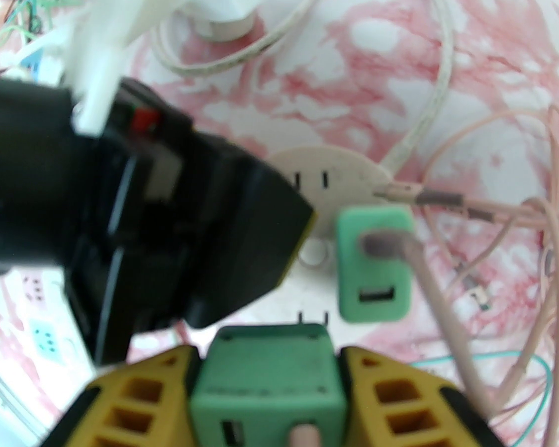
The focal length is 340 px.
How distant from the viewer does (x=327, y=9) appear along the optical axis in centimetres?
16.9

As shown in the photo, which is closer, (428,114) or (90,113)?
(90,113)

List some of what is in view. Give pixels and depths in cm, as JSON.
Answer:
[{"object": "socket", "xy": [331, 182], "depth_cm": 15.0}, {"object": "green plug", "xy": [272, 391], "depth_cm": 6.6}]

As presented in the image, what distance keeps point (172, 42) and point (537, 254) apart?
0.908ft

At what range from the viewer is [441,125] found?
0.542ft

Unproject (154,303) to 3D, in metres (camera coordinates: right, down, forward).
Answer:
(-0.031, 0.020, 0.076)

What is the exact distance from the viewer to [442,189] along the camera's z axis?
0.553ft

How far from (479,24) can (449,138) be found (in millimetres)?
88

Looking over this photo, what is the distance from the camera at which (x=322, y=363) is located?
78mm

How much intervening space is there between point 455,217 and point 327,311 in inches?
3.53

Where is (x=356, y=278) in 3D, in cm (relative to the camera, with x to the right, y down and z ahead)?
(2.9, 2.1, 12.1)

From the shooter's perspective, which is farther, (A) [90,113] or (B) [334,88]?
(B) [334,88]

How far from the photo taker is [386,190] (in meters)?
0.146

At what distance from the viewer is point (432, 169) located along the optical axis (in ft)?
0.554

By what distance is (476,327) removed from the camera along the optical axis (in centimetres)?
17.1

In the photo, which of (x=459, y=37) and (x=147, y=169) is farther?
(x=459, y=37)

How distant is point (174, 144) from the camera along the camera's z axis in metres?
0.080

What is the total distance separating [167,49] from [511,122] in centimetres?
22.6
